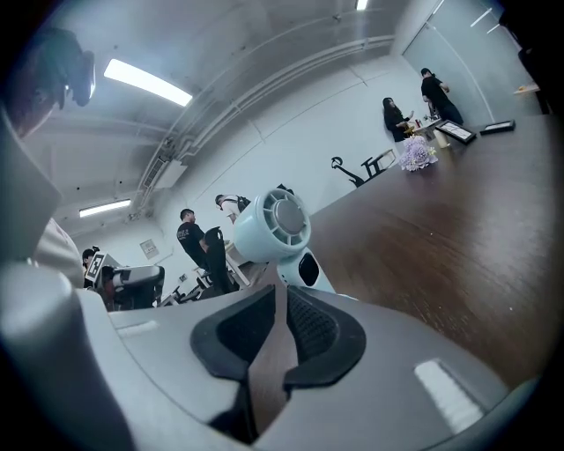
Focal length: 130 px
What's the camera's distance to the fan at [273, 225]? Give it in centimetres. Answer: 9.7
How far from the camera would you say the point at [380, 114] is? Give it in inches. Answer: 69.7
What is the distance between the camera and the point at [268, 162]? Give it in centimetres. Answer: 248.5
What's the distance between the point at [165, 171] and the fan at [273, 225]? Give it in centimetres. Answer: 345.6
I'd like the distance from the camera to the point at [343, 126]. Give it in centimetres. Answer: 202.2
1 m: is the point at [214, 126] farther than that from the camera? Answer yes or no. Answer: Yes.
